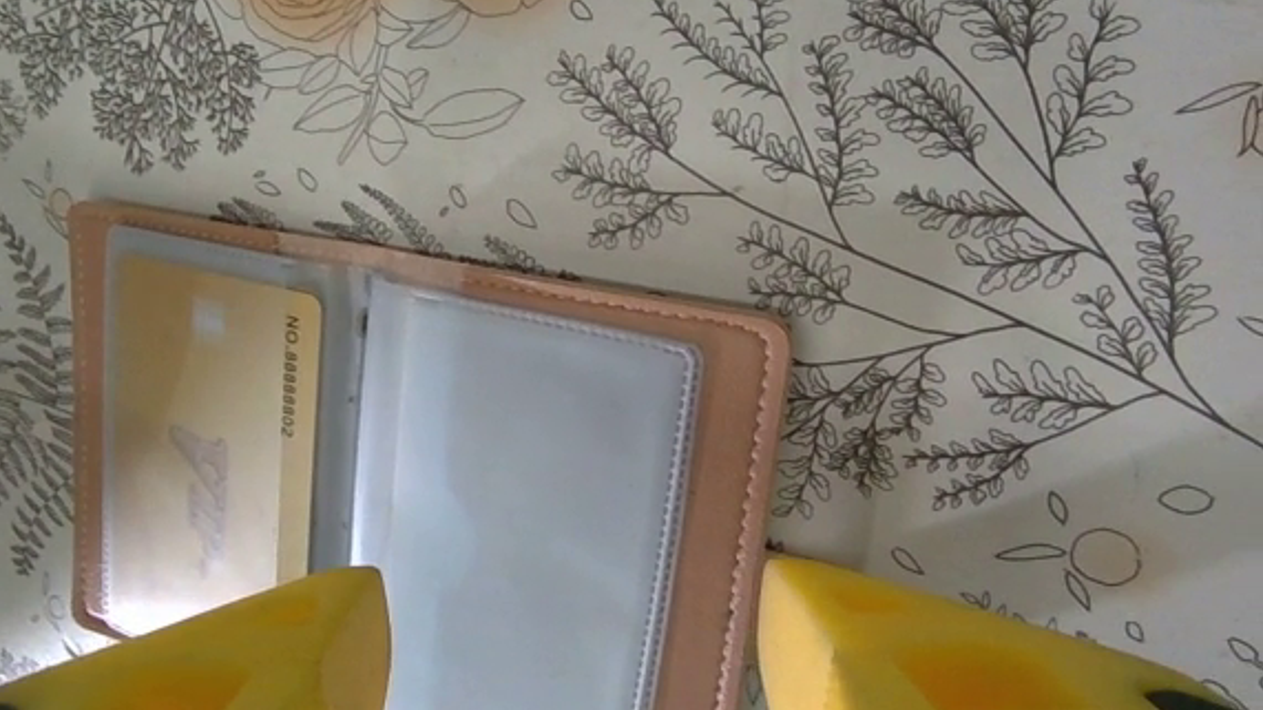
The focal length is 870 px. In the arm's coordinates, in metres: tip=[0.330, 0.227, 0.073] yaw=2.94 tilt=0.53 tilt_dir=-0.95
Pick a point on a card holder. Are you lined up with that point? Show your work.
Card holder: pixel (722, 478)
Going straight down, the gripper lands at: (699, 461)
Error right in the picture: about 0.004 m
Error up in the picture: about -0.002 m
Picture right, in the arm's axes = (cos(yaw), sin(yaw)) = (cos(2.94), sin(2.94)) = (-0.980, 0.200)
Picture up, in the arm's axes = (-sin(yaw), cos(yaw)) = (-0.200, -0.980)
Move = error right * picture right + error up * picture up = 0.004 * (-0.980, 0.200) + (-0.002) * (-0.200, -0.980) = (-0.004, 0.003) m
New position = tip + move = (0.330, 0.227) + (-0.004, 0.003) = (0.326, 0.230) m
Length of the move = sqrt((-0.004)^2 + 0.003^2) = 0.005 m
Lined up (within 0.02 m)? 0.005 < 0.02, so yes
